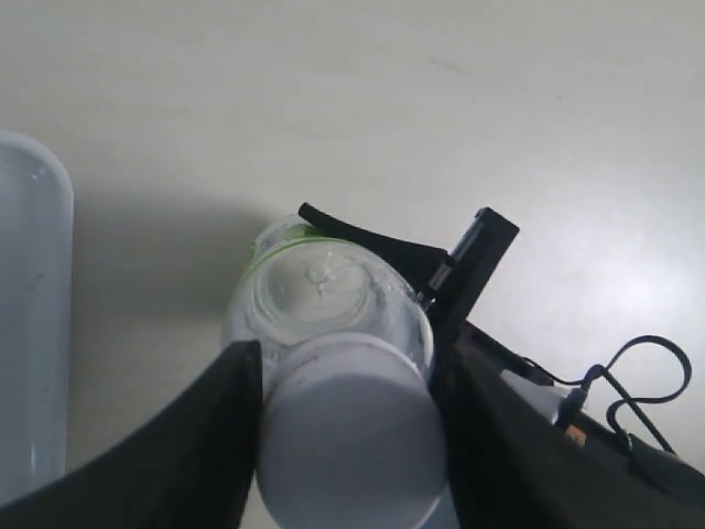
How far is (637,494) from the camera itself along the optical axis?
0.066 metres

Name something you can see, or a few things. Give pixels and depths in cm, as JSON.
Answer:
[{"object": "bottle cap", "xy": [350, 430], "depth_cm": 9.3}]

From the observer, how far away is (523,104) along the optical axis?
0.417 metres

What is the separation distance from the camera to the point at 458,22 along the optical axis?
38.6 cm

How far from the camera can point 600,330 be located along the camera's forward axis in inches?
18.04

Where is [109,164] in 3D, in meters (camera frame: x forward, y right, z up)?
(0.282, -0.124, 0.039)

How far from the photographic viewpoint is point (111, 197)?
28.3cm

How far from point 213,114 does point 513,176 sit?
22.9cm

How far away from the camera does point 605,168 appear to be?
1.509ft

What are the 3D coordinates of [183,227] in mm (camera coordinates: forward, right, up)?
(300, -92, 7)

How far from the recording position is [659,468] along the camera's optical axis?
24.3cm

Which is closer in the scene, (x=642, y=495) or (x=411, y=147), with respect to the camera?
(x=642, y=495)

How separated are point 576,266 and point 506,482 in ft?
1.348

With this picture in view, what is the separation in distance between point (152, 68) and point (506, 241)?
0.204 m

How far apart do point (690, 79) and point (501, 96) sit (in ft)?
0.778

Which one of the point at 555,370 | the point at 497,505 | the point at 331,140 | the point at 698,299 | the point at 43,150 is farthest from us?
the point at 698,299

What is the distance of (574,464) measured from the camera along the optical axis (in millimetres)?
71

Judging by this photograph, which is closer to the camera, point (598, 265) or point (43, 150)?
point (43, 150)
